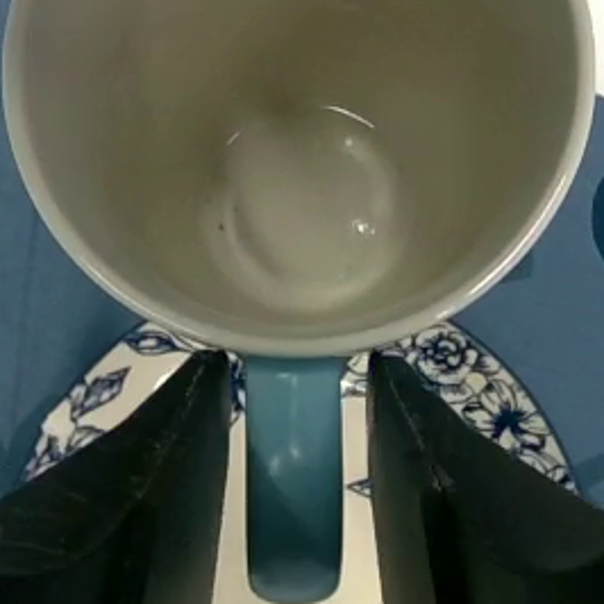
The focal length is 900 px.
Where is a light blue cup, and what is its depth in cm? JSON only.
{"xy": [298, 155], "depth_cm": 17.9}
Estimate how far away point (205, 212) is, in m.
0.171
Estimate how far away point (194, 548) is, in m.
0.103
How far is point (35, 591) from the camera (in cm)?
4.5
